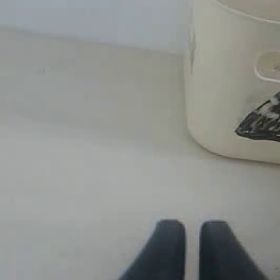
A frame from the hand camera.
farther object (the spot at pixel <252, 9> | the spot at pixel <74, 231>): spot at pixel <252, 9>
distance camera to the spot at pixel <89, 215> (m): 0.400
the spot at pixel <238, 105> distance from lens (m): 0.448
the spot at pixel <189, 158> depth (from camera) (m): 0.480
